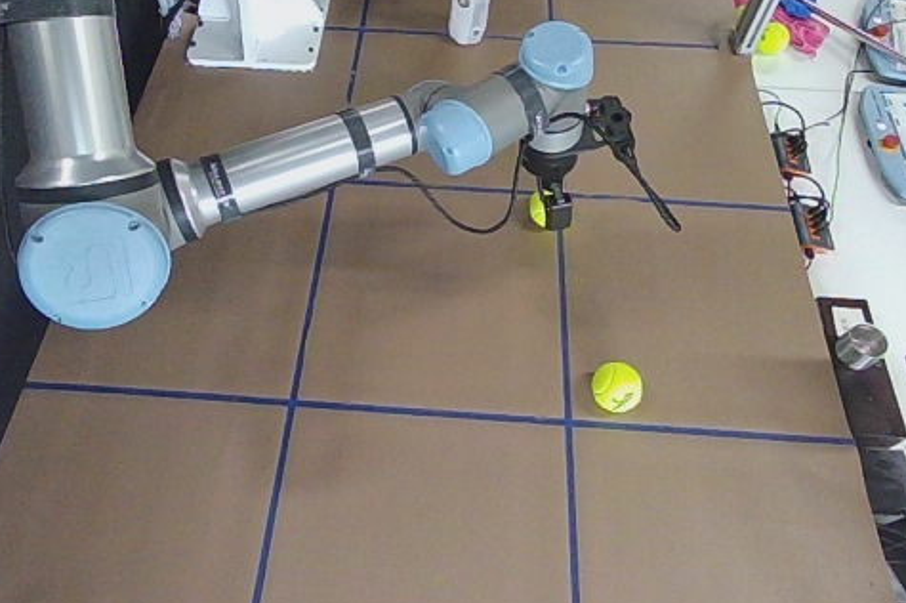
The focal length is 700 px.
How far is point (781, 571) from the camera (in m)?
0.897
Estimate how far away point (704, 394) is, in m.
1.031
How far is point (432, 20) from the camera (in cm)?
150.4
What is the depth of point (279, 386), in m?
1.035
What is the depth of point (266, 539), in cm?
91.8
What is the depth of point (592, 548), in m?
0.912
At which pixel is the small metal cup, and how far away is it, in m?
(857, 346), 1.080 m
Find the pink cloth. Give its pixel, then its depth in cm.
(809, 35), 160.2 cm
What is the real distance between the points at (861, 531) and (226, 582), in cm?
82.5
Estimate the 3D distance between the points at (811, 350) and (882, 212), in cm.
44.5
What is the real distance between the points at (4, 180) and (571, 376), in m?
0.775
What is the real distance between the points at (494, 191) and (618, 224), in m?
0.219
